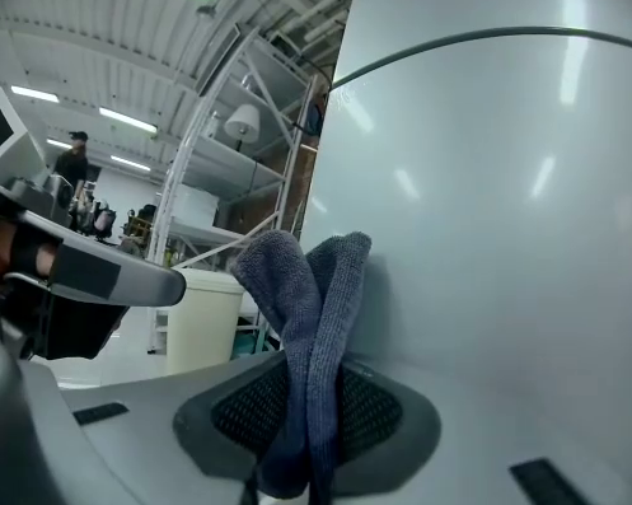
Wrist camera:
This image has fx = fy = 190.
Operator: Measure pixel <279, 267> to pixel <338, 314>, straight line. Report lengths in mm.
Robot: I get 38 millimeters.
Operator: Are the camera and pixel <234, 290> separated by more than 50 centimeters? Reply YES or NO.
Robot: YES
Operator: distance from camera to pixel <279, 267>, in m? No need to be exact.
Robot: Depth: 0.10 meters.
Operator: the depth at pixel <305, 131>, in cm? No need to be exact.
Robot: 71 centimeters or so.
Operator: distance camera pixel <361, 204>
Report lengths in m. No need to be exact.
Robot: It's roughly 0.13 meters from the lens.
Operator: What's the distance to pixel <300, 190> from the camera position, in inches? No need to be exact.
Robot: It's 46 inches away.
